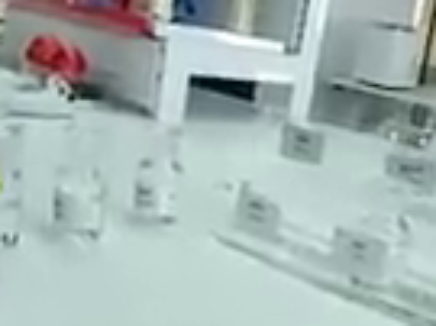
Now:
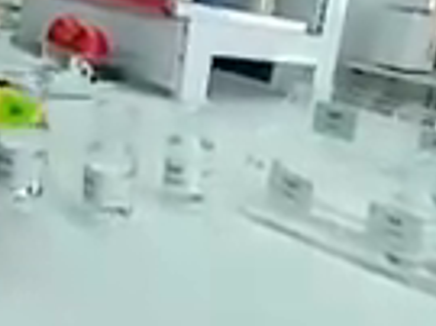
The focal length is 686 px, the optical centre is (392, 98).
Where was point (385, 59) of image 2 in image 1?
[368, 76]
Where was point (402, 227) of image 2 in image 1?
[365, 251]
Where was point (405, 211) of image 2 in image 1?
[369, 235]
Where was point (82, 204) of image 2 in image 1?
[53, 226]
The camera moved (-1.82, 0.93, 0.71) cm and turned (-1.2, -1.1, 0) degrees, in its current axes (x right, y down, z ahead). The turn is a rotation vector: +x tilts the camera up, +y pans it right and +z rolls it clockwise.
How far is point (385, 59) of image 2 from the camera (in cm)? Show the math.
In image 1: (368, 76)
Lens distortion: small
Without the rotation = (368, 76) rotated by (1.2, 1.1, 0) degrees = (381, 62)
Shift in x = 381 − 385 = -4 px, too small to triangulate
Depth by eye ≈ 313.6 cm
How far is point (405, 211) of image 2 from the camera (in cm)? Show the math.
In image 1: (369, 235)
Lens distortion: small
Without the rotation = (369, 235) rotated by (1.2, 1.1, 0) degrees = (382, 220)
Shift in x = 382 − 405 = -23 px
Pixels from centre = 382 − 392 = -10 px
Depth = (focal length × move right − pixels from centre × move ahead) / shift = (686 × (-1.82) − (-10) × 0.71) / (-23) = (-1248.52 − (-7.1)) / (-23) = -1241.42 / (-23) = 54.0 cm
